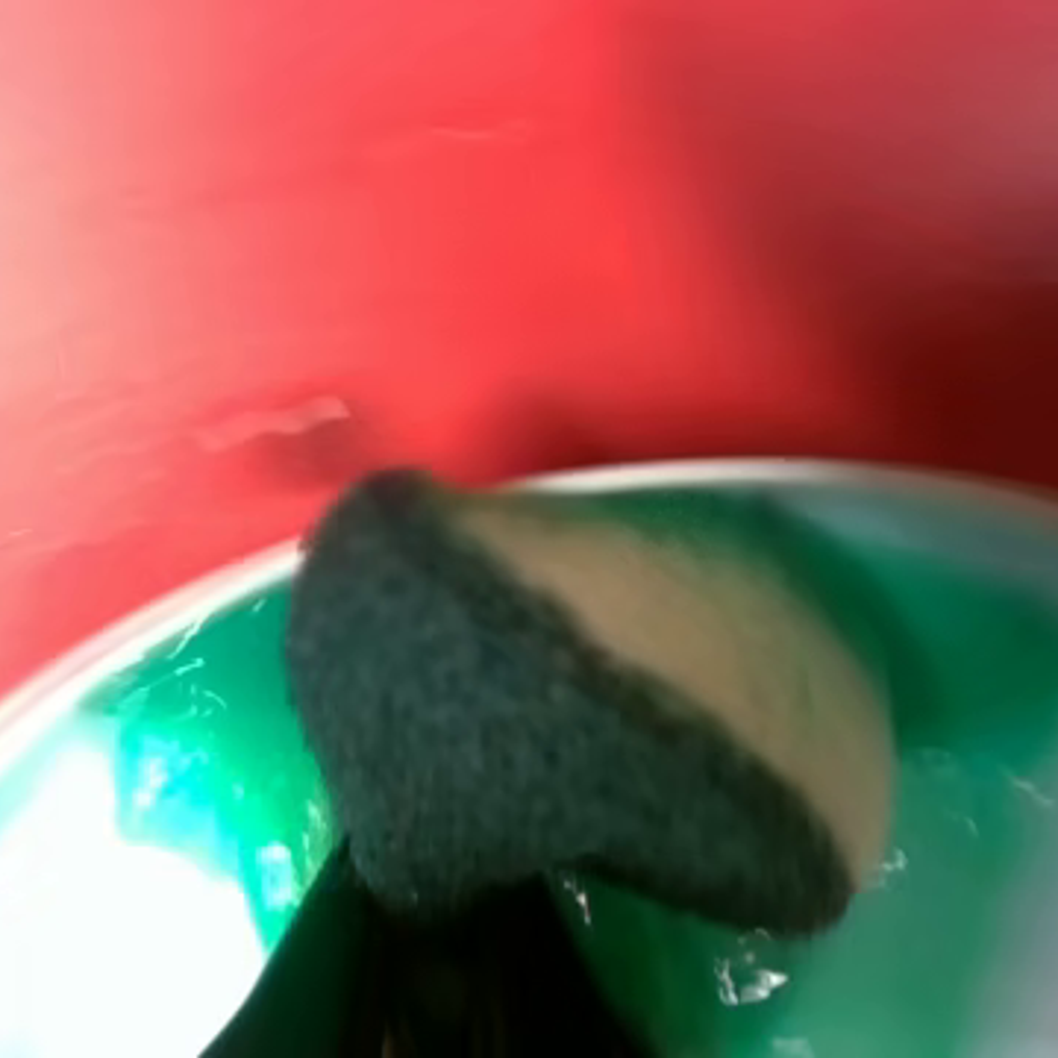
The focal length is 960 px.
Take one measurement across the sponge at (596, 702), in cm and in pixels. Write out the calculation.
Physical span ≈ 6.2 cm
Edges: (293, 690), (886, 714)
Apparent span = √((886 - 293)² + (714 - 690)²) = 593 px
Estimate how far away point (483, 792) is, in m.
0.087
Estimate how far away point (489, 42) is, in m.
0.083
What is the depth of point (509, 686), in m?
0.089
